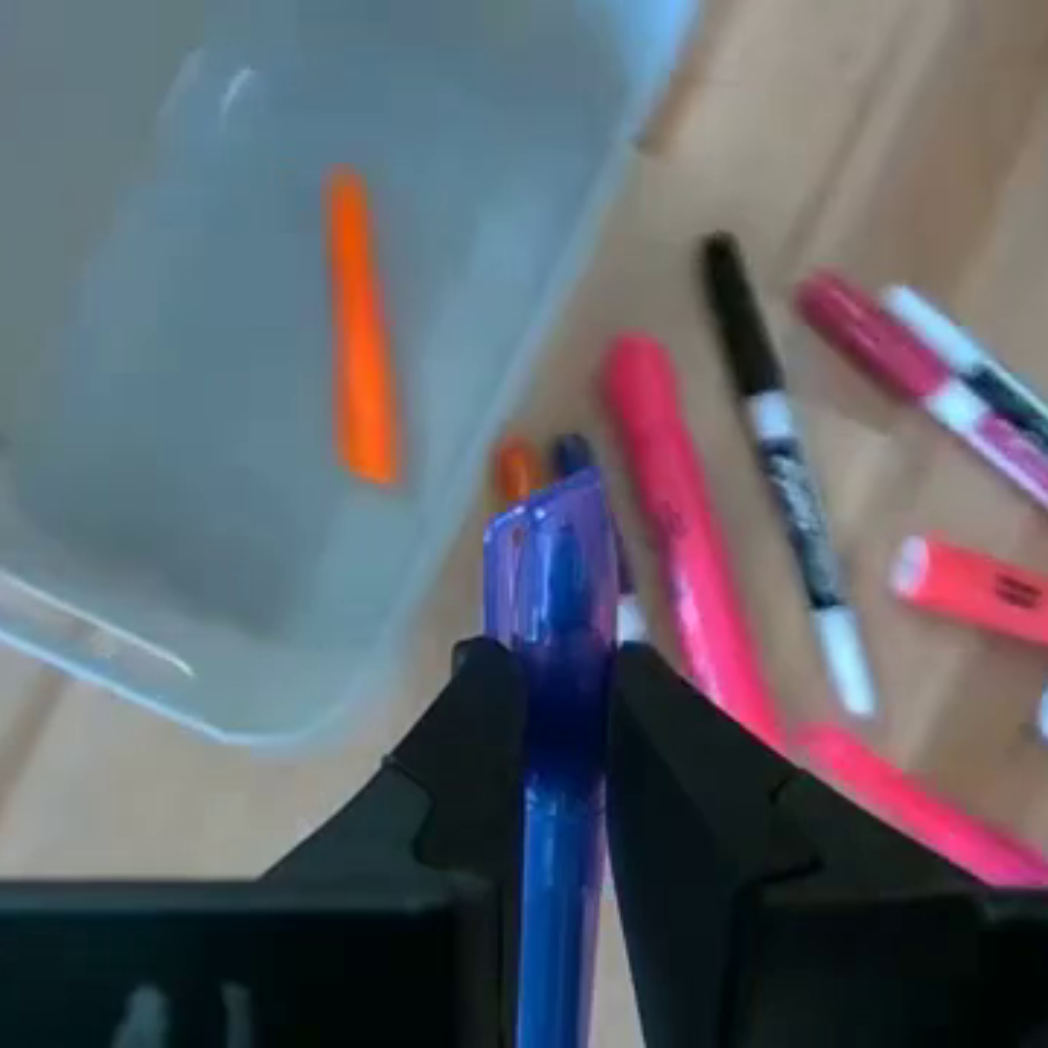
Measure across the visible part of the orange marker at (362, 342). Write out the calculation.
True size ≈ 8.9 cm
Endpoints: (350, 169), (372, 483)
Apparent size = √((372 - 350)² + (483 - 169)²) = 315 px
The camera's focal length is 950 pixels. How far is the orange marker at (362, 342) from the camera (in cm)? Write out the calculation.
Distance = focal length × true size / apparent size = 950 × 8.9 / 315 = 26.8 cm
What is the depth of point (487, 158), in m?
0.267
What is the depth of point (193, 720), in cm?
18.1
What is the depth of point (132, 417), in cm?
26.4
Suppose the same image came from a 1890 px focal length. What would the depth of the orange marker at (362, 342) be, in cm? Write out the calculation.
Distance = focal length × true size / apparent size = 1890 × 8.9 / 315 = 53.4 cm
